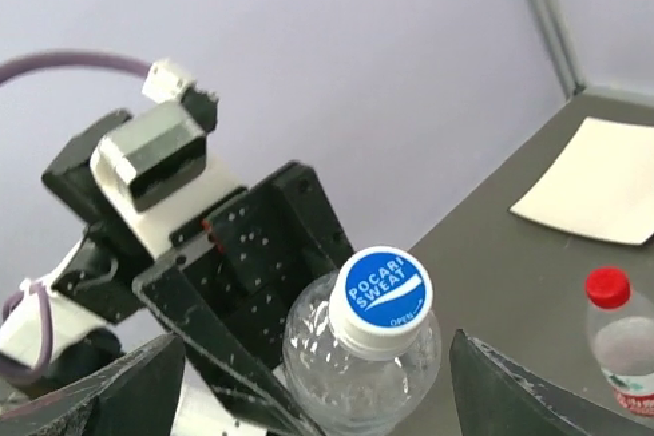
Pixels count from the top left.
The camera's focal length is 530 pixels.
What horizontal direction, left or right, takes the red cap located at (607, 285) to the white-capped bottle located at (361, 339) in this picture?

Left

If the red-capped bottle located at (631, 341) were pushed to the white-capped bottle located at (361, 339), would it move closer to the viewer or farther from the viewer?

Closer

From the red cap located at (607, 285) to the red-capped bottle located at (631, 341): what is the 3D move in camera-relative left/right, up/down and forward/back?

3 cm right, 5 cm down and 3 cm forward

